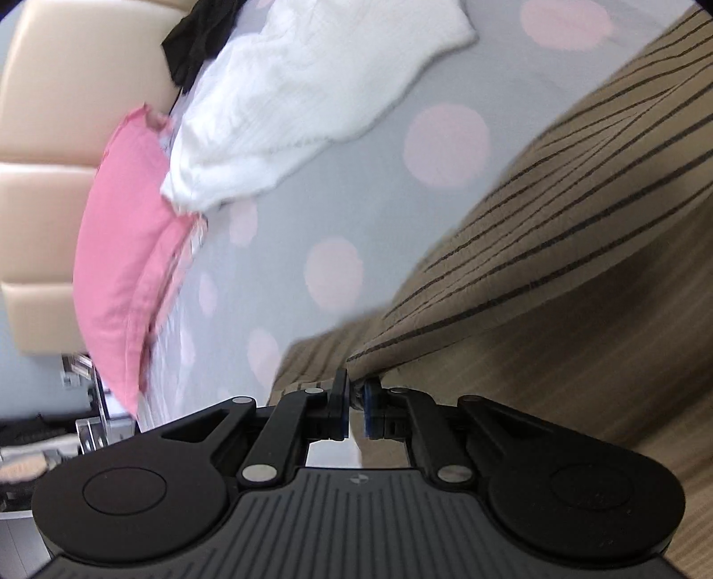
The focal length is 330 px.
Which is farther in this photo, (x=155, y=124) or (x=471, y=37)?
(x=155, y=124)

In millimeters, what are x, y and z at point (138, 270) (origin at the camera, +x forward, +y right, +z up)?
(537, -414, 50)

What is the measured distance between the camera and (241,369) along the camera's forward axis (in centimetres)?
38.7

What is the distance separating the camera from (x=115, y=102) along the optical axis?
1.767 feet

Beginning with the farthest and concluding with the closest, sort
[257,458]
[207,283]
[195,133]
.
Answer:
[207,283] > [195,133] > [257,458]

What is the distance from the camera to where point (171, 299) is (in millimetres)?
584

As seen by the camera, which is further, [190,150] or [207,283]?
[207,283]

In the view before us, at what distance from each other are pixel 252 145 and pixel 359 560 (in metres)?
0.37

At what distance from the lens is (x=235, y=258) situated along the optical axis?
0.38 meters

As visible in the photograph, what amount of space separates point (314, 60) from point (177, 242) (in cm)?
38.4

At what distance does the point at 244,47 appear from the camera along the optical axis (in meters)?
0.29

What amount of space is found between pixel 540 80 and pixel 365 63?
13.7cm

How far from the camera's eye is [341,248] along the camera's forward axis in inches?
10.27

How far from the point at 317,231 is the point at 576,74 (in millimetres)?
232

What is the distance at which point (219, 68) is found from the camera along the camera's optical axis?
1.047ft

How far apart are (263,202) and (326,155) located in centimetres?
10.6

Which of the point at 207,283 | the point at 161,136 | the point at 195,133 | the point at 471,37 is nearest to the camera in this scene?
the point at 471,37

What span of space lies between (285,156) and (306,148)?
0.03 meters

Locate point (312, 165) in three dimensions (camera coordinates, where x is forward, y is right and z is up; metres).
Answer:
(0.281, -0.039, 0.117)

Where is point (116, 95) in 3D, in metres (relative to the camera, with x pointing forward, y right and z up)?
(0.526, -0.569, 0.479)

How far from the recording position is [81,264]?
1.908 feet

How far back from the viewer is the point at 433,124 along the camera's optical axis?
0.644ft

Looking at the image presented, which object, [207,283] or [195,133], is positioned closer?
[195,133]
